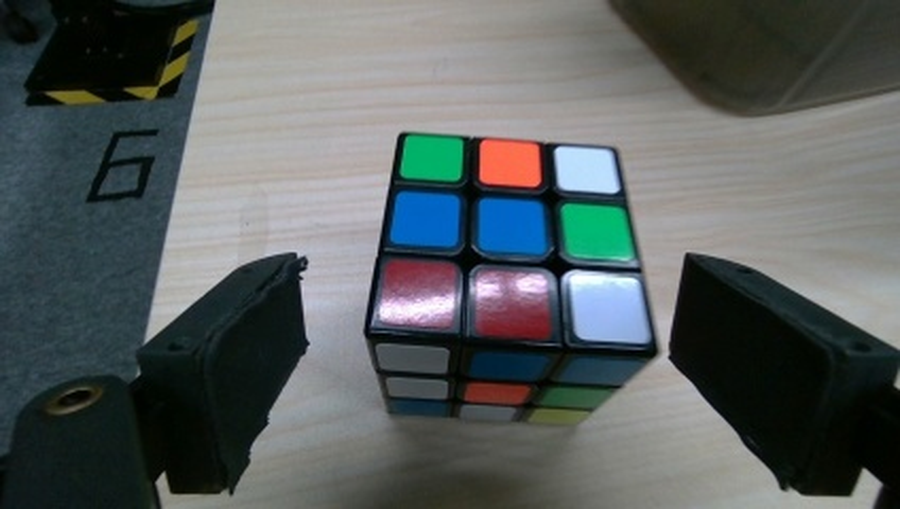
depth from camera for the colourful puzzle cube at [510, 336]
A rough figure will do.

~9 cm

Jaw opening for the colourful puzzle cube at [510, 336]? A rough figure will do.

~6 cm

